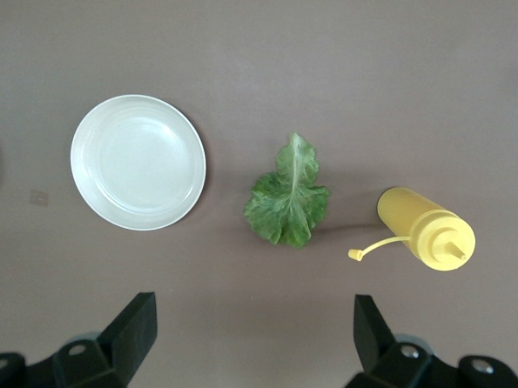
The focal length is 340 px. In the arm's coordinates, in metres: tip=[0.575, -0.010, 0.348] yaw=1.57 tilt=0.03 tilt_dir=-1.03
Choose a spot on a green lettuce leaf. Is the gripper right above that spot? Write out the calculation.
Green lettuce leaf: at (287, 205)
Going straight down, the gripper lands at: (276, 191)
Error right in the image ≈ 0.015 m
Error up in the image ≈ -0.021 m
Image right, in the arm's axes = (cos(yaw), sin(yaw)) = (cos(1.57), sin(1.57)) = (0.001, 1.000)
Image up, in the arm's axes = (-sin(yaw), cos(yaw)) = (-1.000, 0.001)
Move = error right × image right + error up × image up = 0.015 × (0.001, 1.000) + (-0.021) × (-1.000, 0.001) = (0.021, 0.015) m
New position = tip + move = (0.575, -0.010) + (0.021, 0.015) = (0.596, 0.005) m
Length of the move = √(0.021² + 0.015²) = 0.026 m
Lined up (within 0.02 m)? 0.026 ≥ 0.02, so no
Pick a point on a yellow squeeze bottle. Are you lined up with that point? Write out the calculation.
Yellow squeeze bottle: at (436, 235)
Going straight down, the gripper lands at: (276, 191)
Error right in the image ≈ 0.168 m
Error up in the image ≈ -0.022 m
Image right, in the arm's axes = (cos(yaw), sin(yaw)) = (cos(1.57), sin(1.57)) = (0.001, 1.000)
Image up, in the arm's axes = (-sin(yaw), cos(yaw)) = (-1.000, 0.001)
Move = error right × image right + error up × image up = 0.168 × (0.001, 1.000) + (-0.022) × (-1.000, 0.001) = (0.022, 0.168) m
New position = tip + move = (0.575, -0.010) + (0.022, 0.168) = (0.597, 0.158) m
Length of the move = √(0.022² + 0.168²) = 0.169 m
Lined up (within 0.02 m)? 0.169 ≥ 0.02, so no
